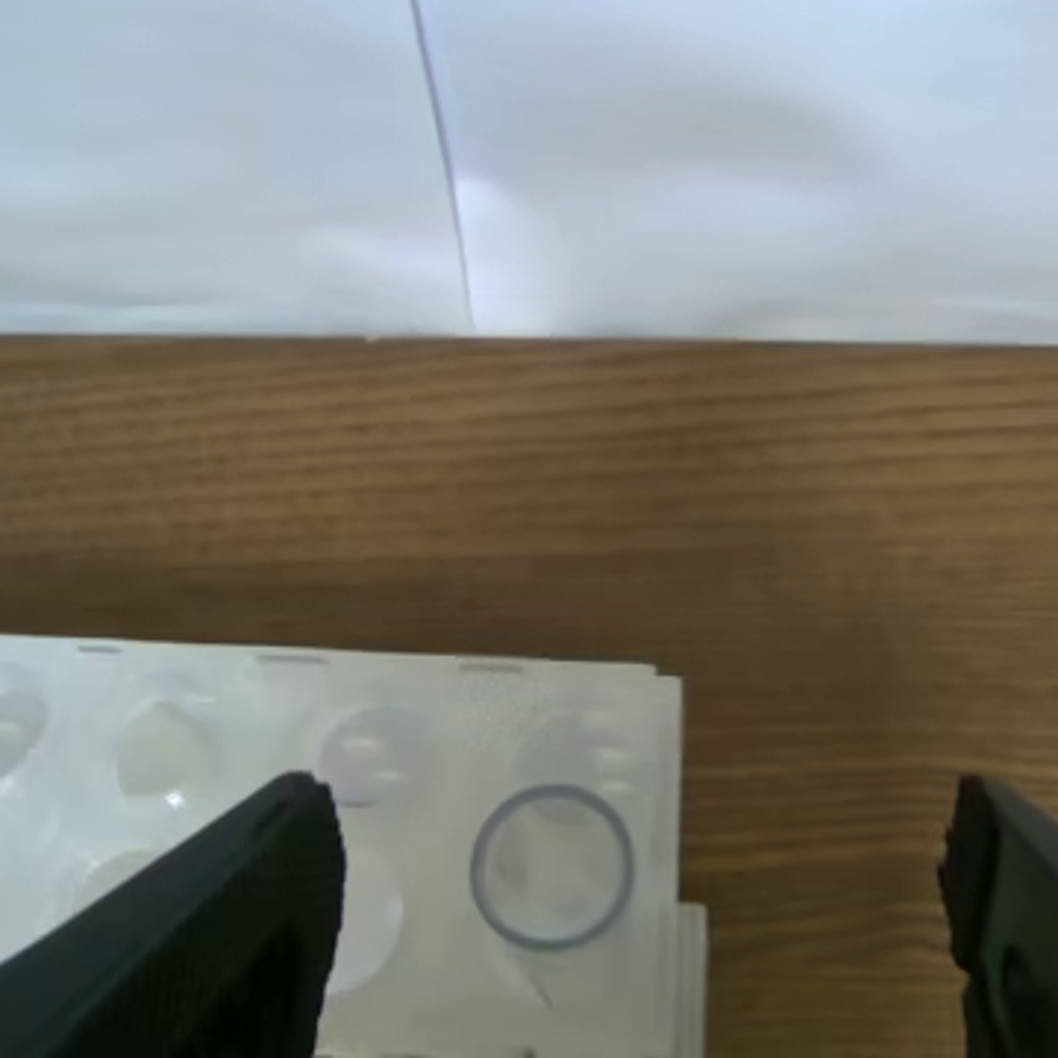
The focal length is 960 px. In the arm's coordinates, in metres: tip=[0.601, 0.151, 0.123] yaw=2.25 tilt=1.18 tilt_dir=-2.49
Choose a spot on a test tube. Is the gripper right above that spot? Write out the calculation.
Test tube: pixel (551, 865)
Spot straight below the gripper: (647, 914)
Offset right in the image ≈ -0.014 m
Offset up in the image ≈ 0.006 m
Image right, in the arm's axes = (cos(yaw), sin(yaw)) = (cos(2.25), sin(2.25)) = (-0.628, 0.778)
Image up, in the arm's axes = (-sin(yaw), cos(yaw)) = (-0.778, -0.628)
Move = offset right * image right + offset up * image up = -0.014 * (-0.628, 0.778) + 0.006 * (-0.778, -0.628) = (0.004, -0.015) m
New position = tip + move = (0.601, 0.151) + (0.004, -0.015) = (0.605, 0.136) m
Length of the move = sqrt(0.004^2 + (-0.015)^2) = 0.016 m
Lined up (within 0.02 m)? 0.016 < 0.02, so yes
